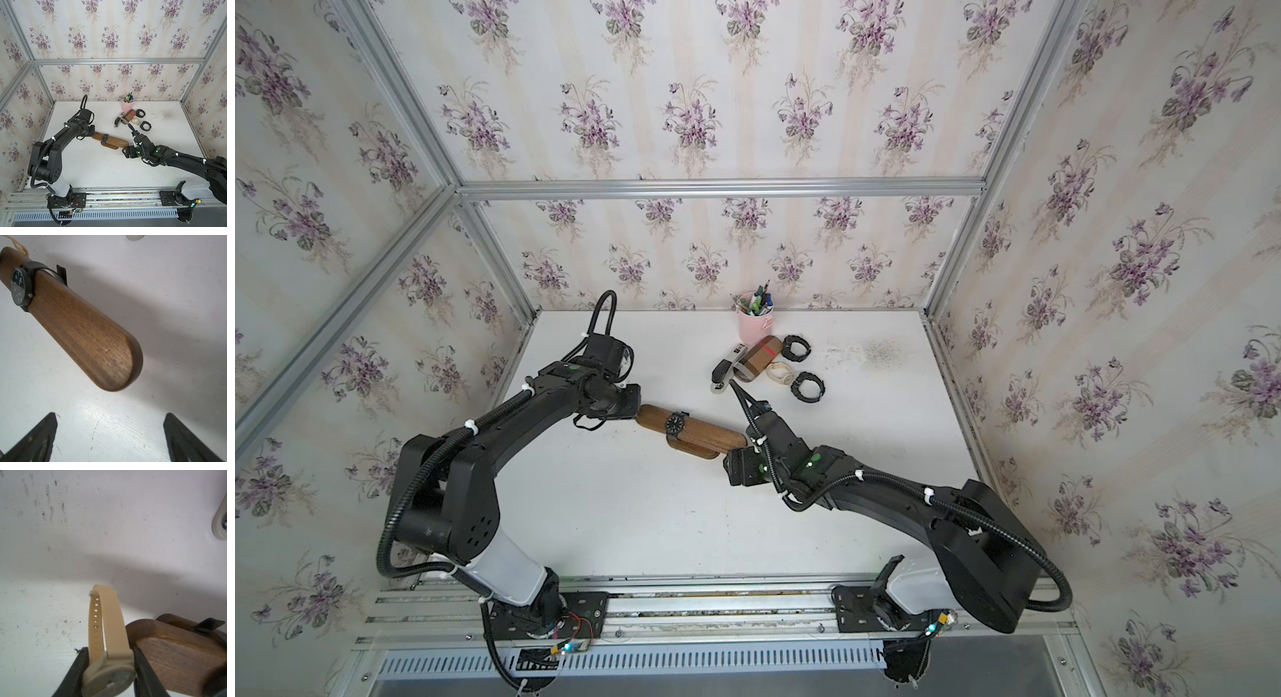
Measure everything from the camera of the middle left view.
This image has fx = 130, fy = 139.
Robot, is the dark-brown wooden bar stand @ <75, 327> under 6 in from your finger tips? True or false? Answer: true
